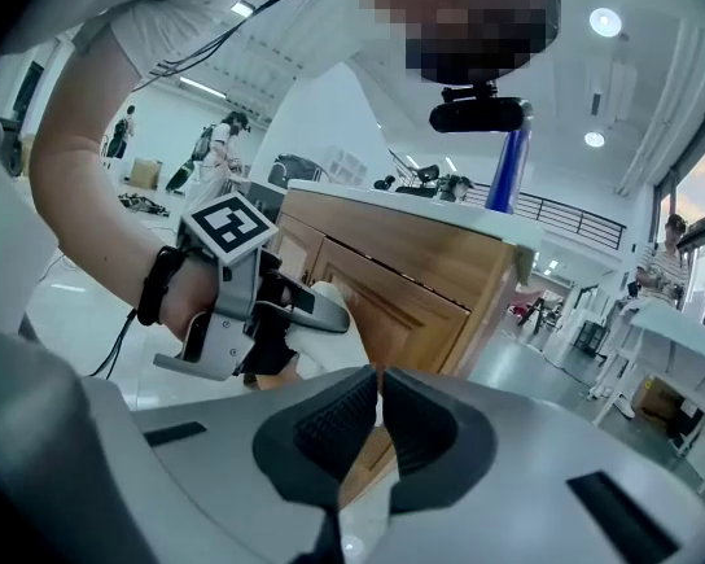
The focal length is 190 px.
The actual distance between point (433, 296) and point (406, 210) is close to 124 millimeters.
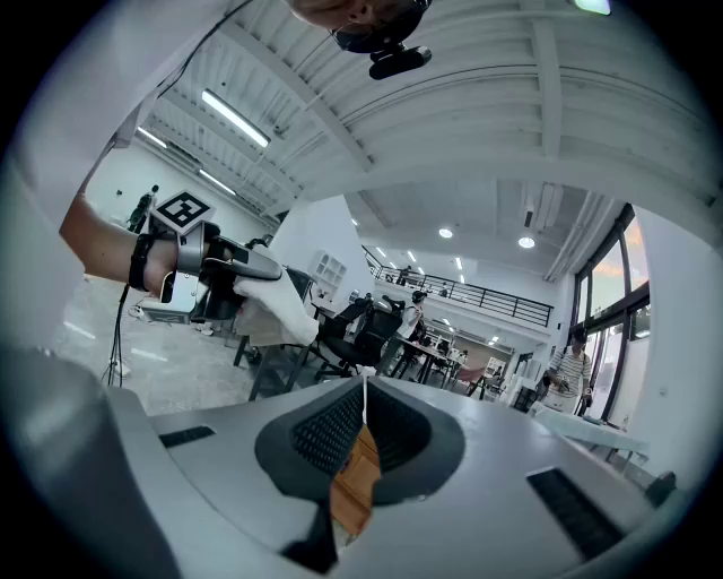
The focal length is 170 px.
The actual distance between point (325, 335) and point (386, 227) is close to 8589 millimeters.
